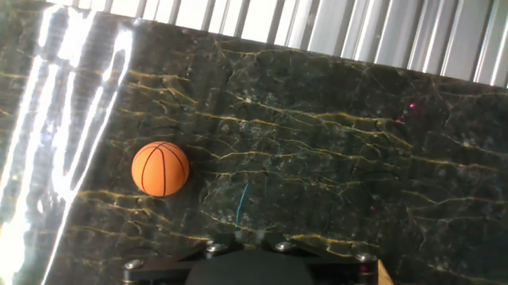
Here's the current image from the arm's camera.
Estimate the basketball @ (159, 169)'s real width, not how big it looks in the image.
~5.8cm

